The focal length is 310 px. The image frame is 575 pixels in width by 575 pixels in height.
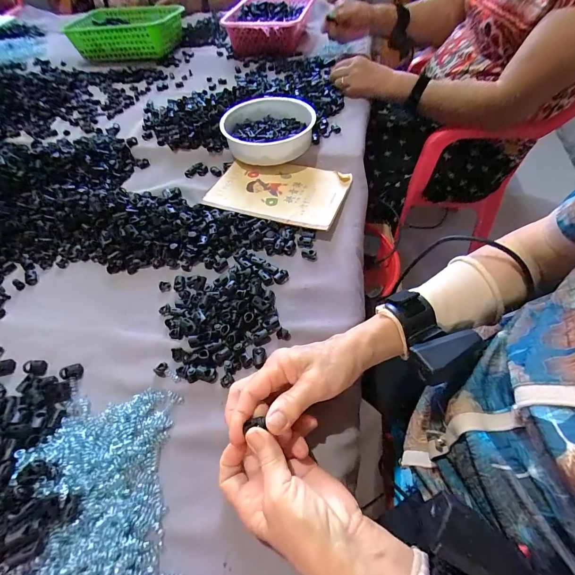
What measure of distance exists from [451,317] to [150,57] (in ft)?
3.28

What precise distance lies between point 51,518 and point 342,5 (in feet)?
3.38

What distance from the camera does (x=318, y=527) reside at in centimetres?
19.9

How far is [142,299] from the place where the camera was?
1.319 ft

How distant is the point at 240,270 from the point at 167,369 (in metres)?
0.15

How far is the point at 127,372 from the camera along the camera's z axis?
0.34m

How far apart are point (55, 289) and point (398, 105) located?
76.1cm

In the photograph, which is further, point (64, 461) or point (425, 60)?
point (425, 60)

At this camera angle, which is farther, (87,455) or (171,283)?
(171,283)

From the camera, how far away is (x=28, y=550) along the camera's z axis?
0.24m

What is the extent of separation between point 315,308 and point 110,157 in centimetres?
48.2

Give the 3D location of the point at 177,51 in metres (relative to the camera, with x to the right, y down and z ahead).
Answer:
(-0.308, -0.661, 0.867)

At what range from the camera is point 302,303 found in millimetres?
384

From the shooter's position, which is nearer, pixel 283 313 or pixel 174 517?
pixel 174 517

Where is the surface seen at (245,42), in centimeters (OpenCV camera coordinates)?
(-11.4, -66.2, 83.7)

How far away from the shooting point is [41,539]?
9.46 inches

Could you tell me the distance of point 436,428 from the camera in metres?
0.30

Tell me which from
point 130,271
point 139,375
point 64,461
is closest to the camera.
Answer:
point 64,461

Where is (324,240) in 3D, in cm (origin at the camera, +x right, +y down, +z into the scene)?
(5.3, -6.7, 44.5)

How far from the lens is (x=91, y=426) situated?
0.30 m

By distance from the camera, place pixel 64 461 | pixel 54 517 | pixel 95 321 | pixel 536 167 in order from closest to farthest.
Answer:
pixel 54 517 < pixel 64 461 < pixel 95 321 < pixel 536 167

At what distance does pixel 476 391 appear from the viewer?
0.27 metres

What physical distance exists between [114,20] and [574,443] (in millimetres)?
1283
